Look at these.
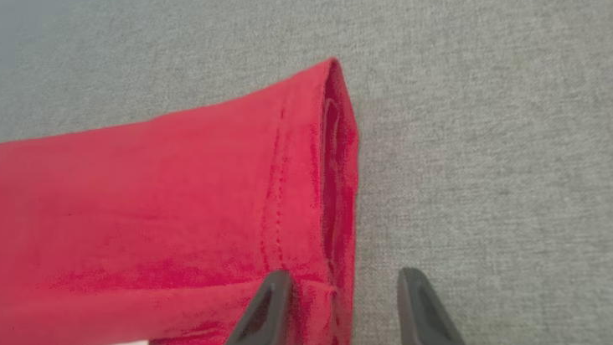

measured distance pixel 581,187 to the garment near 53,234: 6.7 inches
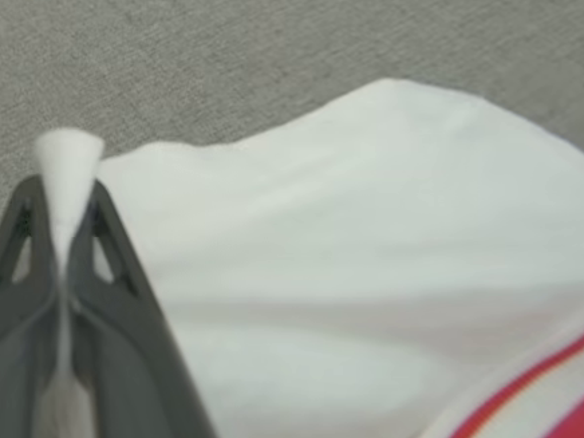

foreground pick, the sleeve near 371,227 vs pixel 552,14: the sleeve near 371,227
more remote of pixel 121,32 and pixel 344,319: pixel 121,32
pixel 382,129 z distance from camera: 7.5 inches
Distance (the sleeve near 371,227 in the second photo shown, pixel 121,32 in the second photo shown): 3.6 inches
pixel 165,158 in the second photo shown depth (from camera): 6.5 inches
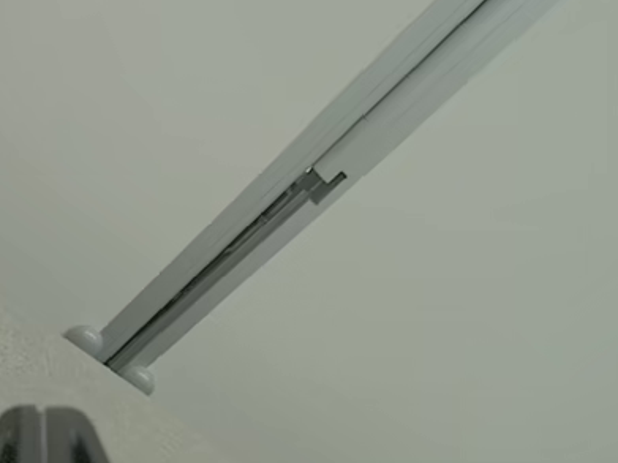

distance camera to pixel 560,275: 32.5 inches
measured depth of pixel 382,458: 34.3 inches
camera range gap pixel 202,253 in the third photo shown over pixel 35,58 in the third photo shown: 4.3 inches
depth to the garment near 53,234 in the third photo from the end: 5.9 inches
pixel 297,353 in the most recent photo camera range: 31.3 inches
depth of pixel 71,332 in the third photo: 28.5 inches
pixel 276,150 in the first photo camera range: 4.9 inches
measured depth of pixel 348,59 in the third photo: 27.4 inches
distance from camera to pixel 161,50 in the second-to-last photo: 7.5 inches
